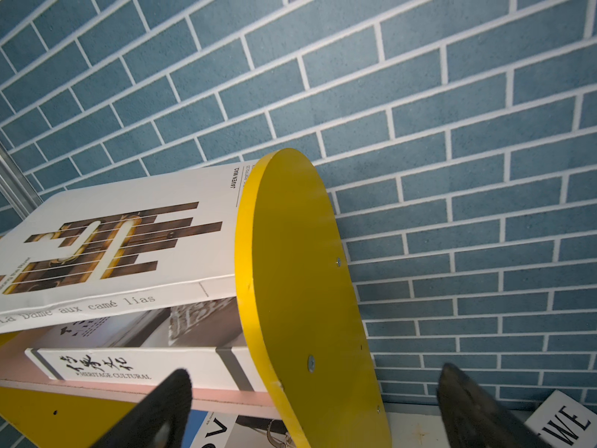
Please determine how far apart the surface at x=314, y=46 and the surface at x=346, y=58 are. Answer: 42 millimetres
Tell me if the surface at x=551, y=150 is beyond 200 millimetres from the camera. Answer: yes
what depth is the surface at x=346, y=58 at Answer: 309 millimetres
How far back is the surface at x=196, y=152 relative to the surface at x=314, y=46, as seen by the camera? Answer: 102 millimetres
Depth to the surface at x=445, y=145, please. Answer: 314 millimetres
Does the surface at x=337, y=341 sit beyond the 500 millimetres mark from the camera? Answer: no
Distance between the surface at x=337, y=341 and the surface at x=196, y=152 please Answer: 340 millimetres
